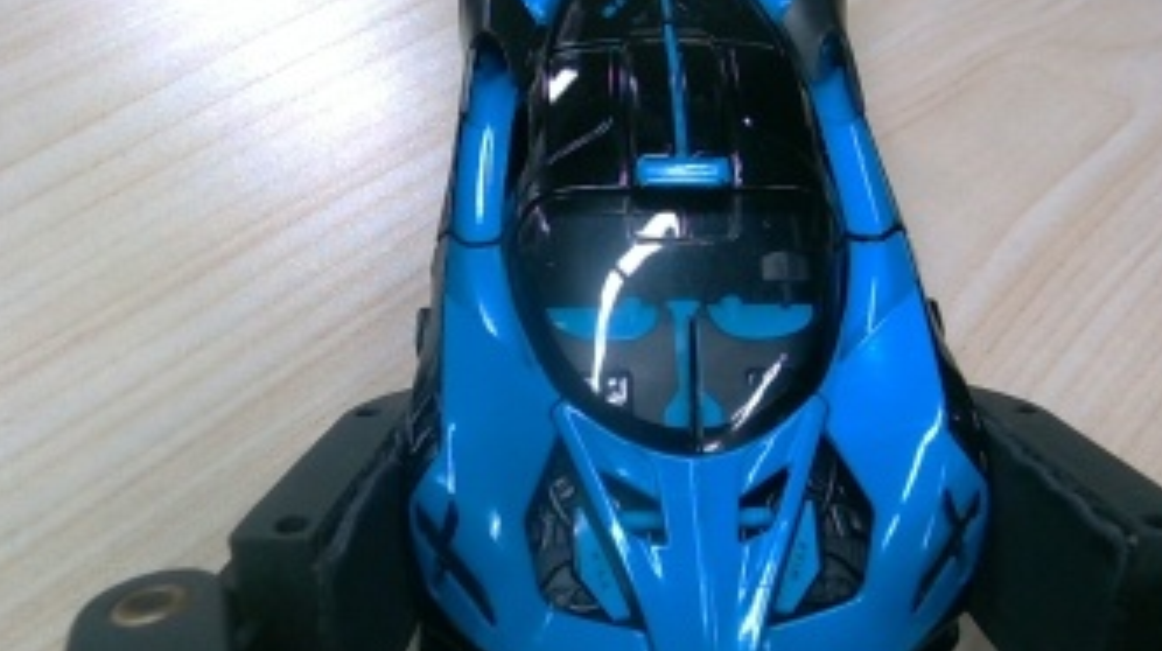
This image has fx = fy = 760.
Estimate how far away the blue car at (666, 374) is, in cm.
8.2
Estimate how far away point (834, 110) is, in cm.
10.1
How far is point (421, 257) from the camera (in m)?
0.132
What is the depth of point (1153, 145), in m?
0.146
